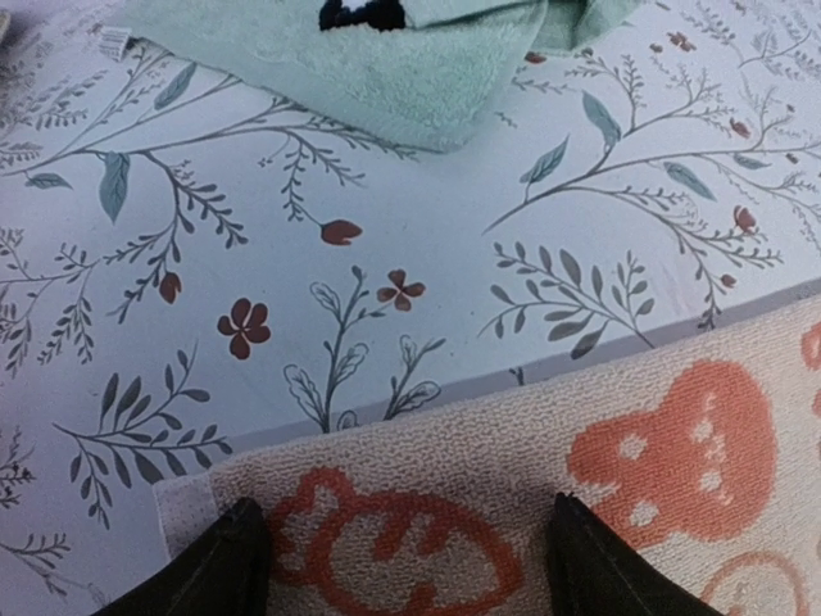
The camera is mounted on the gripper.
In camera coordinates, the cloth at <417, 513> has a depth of nine centimetres.
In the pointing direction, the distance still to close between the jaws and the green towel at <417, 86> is nine centimetres.
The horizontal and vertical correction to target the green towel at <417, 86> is zero centimetres to the right and nine centimetres up.
